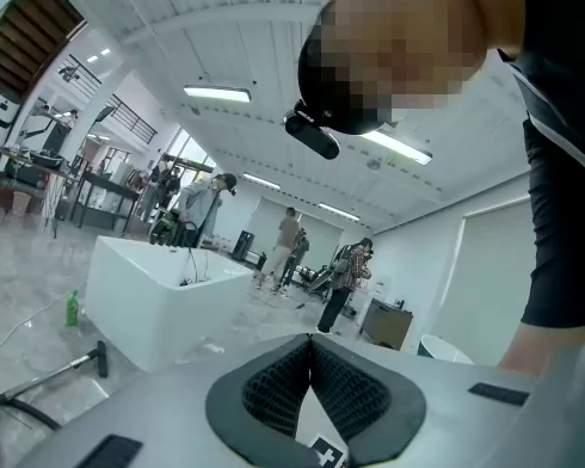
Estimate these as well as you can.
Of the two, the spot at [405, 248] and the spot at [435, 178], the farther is the spot at [405, 248].
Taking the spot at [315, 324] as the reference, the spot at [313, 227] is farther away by 2.30 metres.
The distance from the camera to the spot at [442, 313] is 1.98 metres.
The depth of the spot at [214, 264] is 2.20 metres.
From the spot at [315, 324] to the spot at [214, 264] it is 1.92 metres.
